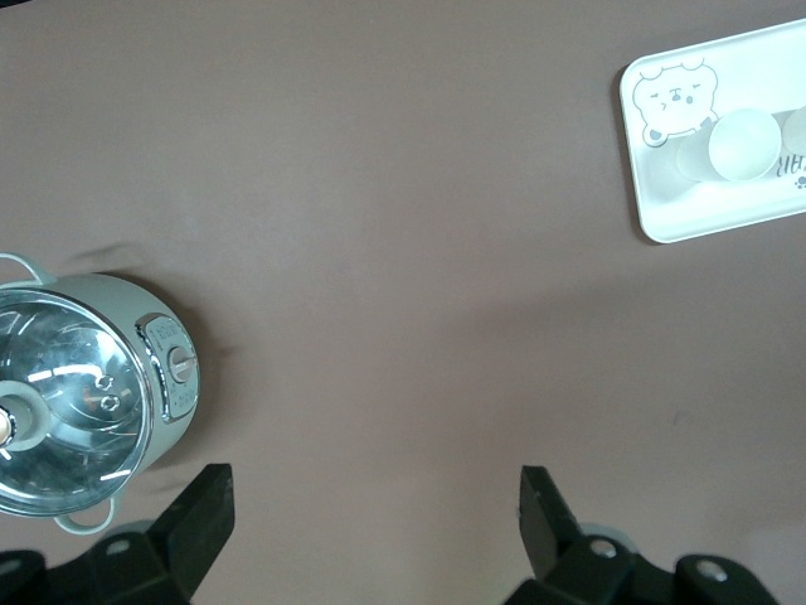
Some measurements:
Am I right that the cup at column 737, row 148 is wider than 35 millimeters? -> Yep.
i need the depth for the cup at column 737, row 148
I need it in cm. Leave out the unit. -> 52
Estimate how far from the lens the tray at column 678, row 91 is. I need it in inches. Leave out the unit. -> 23
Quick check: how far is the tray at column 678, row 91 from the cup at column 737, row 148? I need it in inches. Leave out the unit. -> 4
